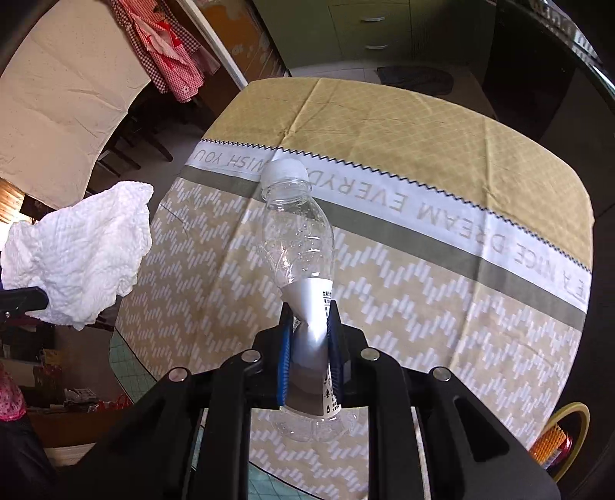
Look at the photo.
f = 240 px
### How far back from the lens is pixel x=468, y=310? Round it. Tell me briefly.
Approximately 15 centimetres.

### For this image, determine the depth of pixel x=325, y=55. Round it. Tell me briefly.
That's 114 centimetres.

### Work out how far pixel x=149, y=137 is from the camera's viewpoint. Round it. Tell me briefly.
Maybe 131 centimetres.

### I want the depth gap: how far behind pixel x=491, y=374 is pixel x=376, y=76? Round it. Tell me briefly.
105 centimetres farther.

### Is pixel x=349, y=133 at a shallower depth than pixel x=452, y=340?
no

